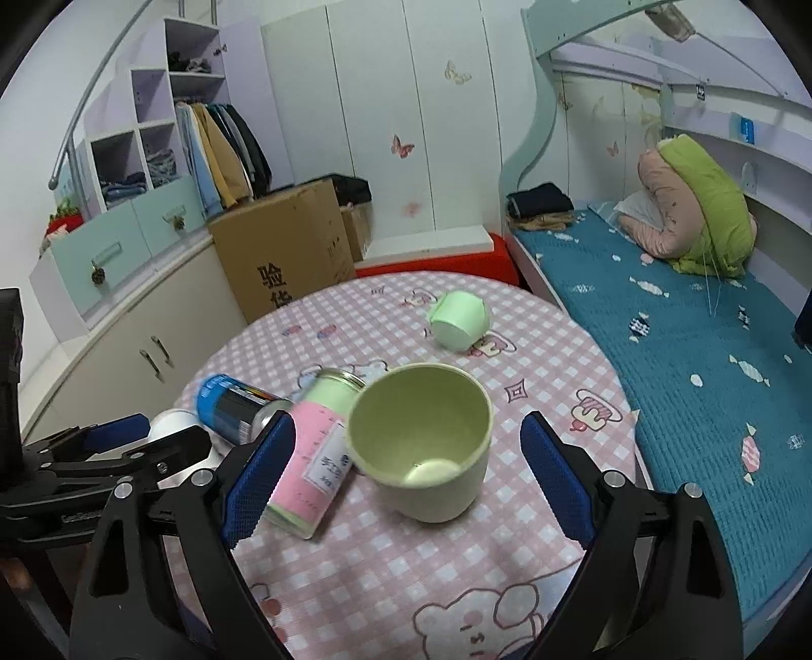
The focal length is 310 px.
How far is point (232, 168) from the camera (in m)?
1.113
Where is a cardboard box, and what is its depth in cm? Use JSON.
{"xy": [356, 216], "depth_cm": 144.9}
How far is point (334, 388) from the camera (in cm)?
25.1
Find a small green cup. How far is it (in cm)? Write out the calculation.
Position in the image: (461, 319)
Edge pixels: (438, 341), (480, 298)
Apparent size = √((480 − 438)² + (341 − 298)²) = 60 px
Actual size ≈ 6.8 cm
Distance from the camera = focal length × actual size ÷ apparent size = 310 × 6.8 ÷ 60 = 35.1 cm
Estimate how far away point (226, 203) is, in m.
1.097
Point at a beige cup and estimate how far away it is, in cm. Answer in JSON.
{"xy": [418, 427], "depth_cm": 21.1}
